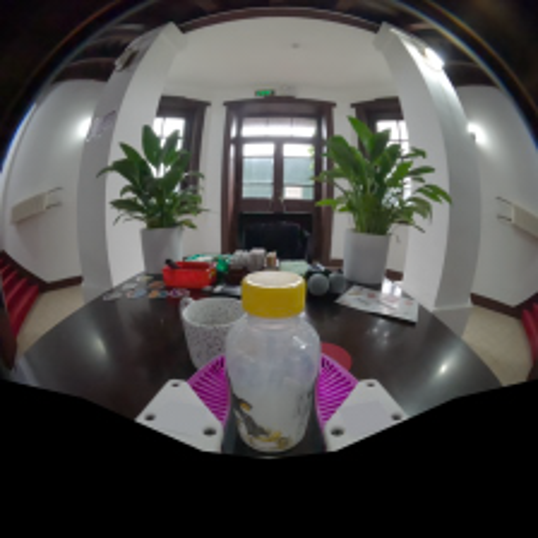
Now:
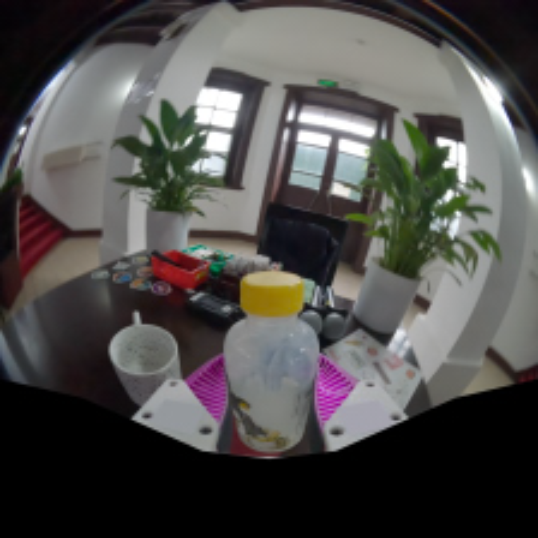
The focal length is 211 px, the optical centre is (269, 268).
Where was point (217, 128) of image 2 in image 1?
hidden
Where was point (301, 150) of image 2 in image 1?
[248, 162]
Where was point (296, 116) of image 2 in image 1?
[239, 131]
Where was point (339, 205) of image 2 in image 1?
[294, 207]
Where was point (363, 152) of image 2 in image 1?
[307, 152]
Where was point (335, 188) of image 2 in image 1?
[286, 192]
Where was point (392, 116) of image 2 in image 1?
[330, 111]
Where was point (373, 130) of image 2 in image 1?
[313, 129]
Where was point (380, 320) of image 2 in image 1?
[368, 275]
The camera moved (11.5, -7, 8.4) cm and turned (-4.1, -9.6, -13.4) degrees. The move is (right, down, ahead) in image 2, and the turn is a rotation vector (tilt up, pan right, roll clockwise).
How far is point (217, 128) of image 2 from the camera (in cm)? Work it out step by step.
Same point in image 1: hidden, so can't triangulate
Depth by eye ≈ 282.1 cm
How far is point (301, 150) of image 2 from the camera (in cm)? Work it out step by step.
Same point in image 1: (248, 162)
Lens distortion: too large to triangulate
Depth by eye ≈ 316.6 cm
